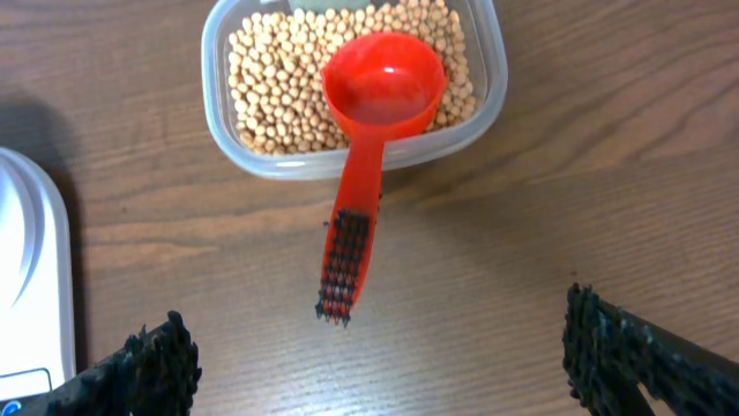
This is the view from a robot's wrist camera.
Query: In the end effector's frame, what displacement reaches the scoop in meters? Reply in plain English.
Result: To land the fingertips on the scoop, translate the gripper 0.010 m to the right, 0.049 m up and 0.158 m forward.
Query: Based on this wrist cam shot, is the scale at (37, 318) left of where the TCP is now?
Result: Yes.
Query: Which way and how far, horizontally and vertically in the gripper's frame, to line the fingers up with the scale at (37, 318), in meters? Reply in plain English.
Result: In the gripper's own frame, pointing the fingers straight at the scale at (37, 318) calls for a shift of 0.210 m to the left and 0.092 m down.
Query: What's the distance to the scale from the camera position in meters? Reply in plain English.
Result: The distance between the lens and the scale is 0.237 m.
